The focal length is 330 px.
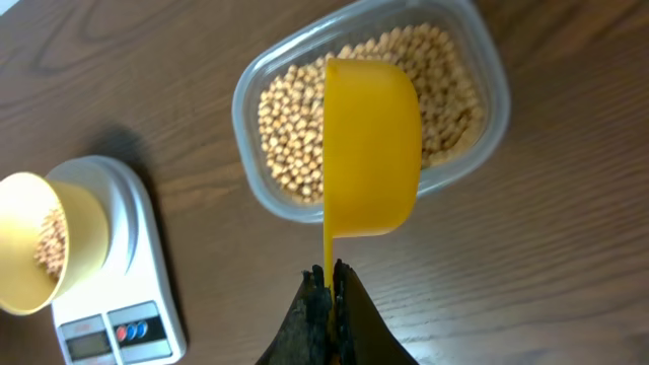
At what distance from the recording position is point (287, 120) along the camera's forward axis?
0.745 ft

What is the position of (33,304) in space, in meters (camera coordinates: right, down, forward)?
(-0.247, 0.107, 0.280)

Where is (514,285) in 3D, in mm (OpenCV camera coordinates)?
(134, 72, 226)

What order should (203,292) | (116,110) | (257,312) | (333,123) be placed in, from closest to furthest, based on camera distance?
(333,123) → (257,312) → (203,292) → (116,110)

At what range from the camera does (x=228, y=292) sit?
30.3cm

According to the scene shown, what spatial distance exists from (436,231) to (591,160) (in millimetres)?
110

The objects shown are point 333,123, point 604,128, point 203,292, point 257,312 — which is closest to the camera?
point 333,123

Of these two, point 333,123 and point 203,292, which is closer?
point 333,123

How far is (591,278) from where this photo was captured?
0.211 m

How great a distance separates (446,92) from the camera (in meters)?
0.212

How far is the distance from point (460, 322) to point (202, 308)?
0.750ft

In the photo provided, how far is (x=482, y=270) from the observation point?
0.764 feet

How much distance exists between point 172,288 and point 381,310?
20.7 centimetres

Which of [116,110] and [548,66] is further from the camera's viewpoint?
[116,110]

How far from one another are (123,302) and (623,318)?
1.313ft

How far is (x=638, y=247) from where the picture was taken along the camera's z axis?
20.4 centimetres

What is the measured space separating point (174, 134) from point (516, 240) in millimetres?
317

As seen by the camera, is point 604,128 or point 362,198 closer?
point 362,198

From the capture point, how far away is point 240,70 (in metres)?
0.311

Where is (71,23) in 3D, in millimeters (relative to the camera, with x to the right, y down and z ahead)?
(-306, -192, 399)

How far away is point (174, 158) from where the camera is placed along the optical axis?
1.091 ft

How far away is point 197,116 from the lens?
1.069 feet

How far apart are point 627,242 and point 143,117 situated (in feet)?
1.388
